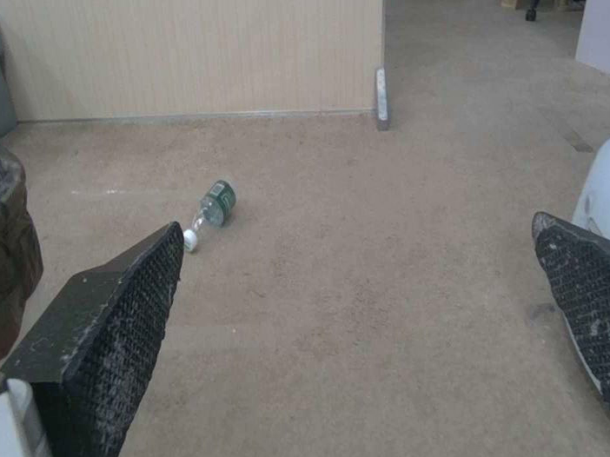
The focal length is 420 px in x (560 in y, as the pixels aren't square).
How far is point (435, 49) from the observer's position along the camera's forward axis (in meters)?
1.83

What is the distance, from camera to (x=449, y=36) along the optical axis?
2001 millimetres

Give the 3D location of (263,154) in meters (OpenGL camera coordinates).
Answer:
(-0.113, 0.156, -1.190)

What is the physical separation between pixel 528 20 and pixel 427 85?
1121 mm

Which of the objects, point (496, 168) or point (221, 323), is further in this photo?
point (496, 168)

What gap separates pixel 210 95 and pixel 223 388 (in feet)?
3.21

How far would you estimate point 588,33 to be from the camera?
5.044 ft

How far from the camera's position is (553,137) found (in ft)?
3.71

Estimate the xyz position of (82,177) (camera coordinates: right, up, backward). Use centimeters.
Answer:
(-60.2, 10.4, -117.4)

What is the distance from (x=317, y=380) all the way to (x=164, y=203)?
588mm

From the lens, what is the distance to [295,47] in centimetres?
133.5

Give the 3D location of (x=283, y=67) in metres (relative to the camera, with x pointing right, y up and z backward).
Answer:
(-0.066, 0.390, -1.368)

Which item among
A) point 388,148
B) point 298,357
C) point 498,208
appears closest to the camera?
point 298,357

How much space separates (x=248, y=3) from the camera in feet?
4.20

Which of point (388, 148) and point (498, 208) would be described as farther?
point (388, 148)

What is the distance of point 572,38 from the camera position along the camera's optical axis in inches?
73.64

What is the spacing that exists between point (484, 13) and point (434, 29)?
471mm

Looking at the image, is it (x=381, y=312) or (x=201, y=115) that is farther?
(x=201, y=115)

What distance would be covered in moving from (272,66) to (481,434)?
3.543 ft

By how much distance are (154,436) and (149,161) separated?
0.78 m

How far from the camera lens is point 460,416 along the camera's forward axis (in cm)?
54.2

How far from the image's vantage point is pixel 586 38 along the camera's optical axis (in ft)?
5.10

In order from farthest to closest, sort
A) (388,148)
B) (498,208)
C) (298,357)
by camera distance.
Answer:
(388,148), (498,208), (298,357)
